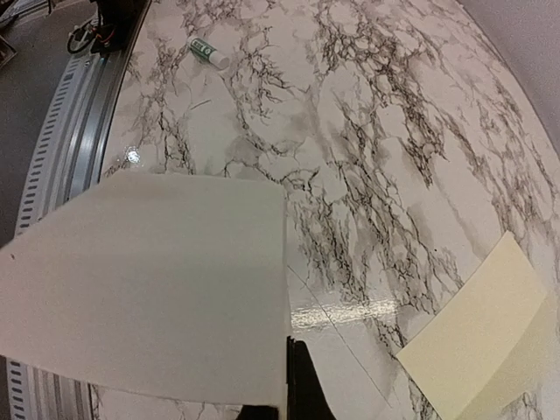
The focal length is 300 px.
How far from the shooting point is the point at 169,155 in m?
0.327

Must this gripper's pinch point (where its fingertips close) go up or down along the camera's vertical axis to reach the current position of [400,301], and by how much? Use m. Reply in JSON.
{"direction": "down", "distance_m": 0.040}

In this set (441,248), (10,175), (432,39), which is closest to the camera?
(441,248)

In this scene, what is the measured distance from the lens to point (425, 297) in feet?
0.895

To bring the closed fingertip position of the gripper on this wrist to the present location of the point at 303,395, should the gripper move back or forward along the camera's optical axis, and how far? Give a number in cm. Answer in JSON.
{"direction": "back", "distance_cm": 2.8}

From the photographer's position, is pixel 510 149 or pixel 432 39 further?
pixel 432 39

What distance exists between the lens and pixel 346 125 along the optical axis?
34.9cm

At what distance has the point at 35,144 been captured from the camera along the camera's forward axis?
0.335 meters

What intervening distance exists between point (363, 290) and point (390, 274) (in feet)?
0.110

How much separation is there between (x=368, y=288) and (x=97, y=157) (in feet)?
1.126

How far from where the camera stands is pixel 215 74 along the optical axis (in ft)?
1.242

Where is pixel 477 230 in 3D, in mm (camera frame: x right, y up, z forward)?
(243, -26, 302)

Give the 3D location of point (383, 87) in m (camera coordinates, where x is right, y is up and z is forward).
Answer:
(0.154, 0.169, 0.379)

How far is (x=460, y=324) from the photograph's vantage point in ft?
0.856

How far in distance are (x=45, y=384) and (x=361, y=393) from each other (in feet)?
1.080

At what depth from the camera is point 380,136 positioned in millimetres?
345

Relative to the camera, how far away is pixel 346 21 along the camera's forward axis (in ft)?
1.447

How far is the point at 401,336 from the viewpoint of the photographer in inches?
10.16

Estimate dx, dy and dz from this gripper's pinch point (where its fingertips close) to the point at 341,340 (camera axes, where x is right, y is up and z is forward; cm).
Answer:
(6.3, -7.1, 16.3)

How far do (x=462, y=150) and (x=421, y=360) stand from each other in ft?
0.883

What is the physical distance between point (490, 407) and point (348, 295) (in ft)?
0.735

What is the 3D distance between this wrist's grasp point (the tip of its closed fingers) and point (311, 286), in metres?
0.187

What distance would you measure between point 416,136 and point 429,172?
5.2 cm

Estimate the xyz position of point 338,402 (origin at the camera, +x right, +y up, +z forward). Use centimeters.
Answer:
(6.0, -17.8, 23.4)

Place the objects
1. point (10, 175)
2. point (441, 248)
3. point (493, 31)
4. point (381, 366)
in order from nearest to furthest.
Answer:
point (381, 366), point (441, 248), point (10, 175), point (493, 31)

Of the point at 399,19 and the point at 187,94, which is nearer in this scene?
the point at 187,94

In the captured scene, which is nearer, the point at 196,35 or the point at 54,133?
the point at 54,133
